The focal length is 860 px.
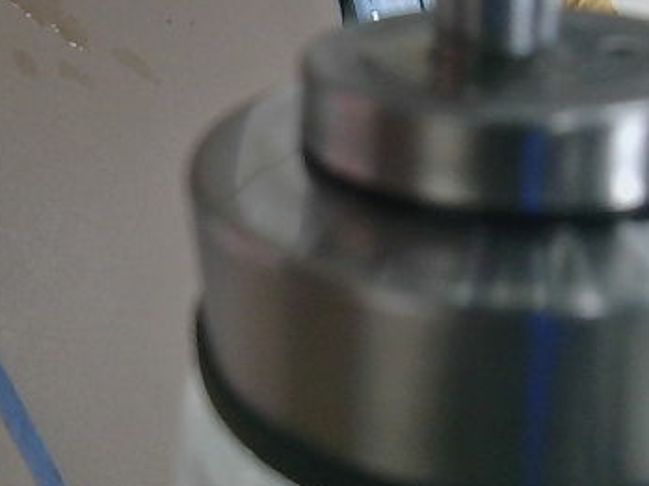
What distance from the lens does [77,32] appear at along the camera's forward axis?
0.372 m

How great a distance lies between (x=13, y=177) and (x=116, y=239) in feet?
0.186

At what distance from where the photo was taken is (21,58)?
1.118 ft

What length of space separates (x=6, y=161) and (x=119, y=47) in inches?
3.76

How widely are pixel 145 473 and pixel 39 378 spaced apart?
6.9 centimetres

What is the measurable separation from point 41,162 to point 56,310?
5.7cm

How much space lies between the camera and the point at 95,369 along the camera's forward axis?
1.133 ft

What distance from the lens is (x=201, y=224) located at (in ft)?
1.065

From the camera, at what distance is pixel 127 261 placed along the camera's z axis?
37.4 centimetres

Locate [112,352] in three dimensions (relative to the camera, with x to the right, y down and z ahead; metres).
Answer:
(-0.086, 0.045, 0.356)

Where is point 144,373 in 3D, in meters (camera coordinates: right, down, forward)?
(-0.076, 0.055, 0.372)

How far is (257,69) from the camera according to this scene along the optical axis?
50.7cm

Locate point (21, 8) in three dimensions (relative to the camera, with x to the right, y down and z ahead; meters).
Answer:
(-0.117, -0.091, 0.345)

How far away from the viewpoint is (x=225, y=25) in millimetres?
483

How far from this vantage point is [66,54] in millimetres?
364

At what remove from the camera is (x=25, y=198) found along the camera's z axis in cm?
32.9
